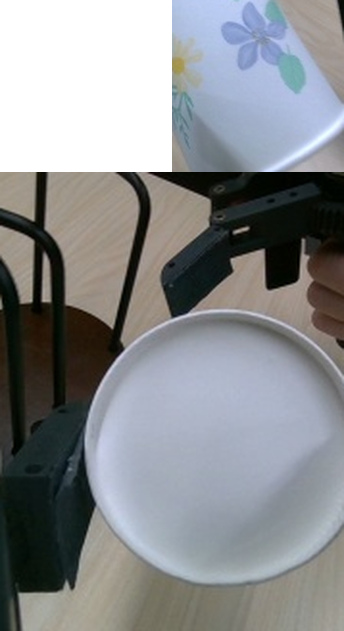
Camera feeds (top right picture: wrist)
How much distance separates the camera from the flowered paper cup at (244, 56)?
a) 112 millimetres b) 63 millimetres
a)
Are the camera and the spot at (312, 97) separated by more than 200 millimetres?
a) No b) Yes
a)
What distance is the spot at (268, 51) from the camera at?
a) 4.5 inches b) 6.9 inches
a)
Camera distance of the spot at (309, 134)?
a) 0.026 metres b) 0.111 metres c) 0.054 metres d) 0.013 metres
b)
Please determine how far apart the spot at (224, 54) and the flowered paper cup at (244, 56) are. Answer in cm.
0.7 centimetres
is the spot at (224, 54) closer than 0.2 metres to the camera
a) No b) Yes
b)
